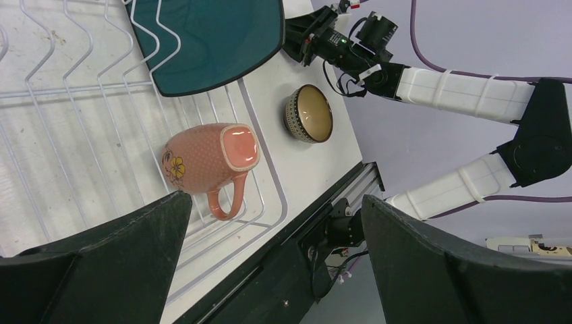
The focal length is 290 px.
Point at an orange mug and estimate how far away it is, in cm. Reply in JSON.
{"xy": [211, 153], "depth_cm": 29.2}
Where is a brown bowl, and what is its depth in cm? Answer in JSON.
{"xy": [308, 121], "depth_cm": 56.0}
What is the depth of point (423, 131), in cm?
72.9
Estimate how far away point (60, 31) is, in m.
0.31
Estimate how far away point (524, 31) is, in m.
0.56
